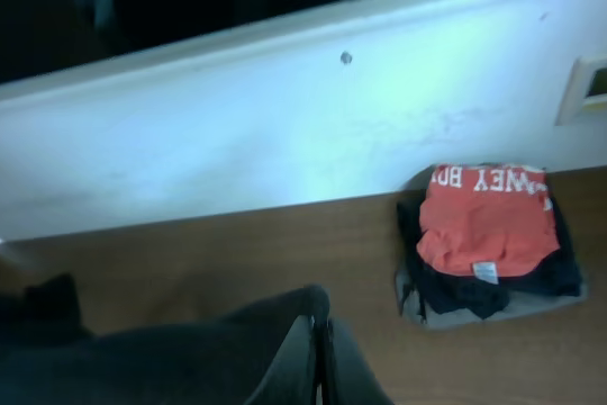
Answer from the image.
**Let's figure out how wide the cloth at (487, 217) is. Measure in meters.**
0.207

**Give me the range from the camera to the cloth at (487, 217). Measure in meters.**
0.594

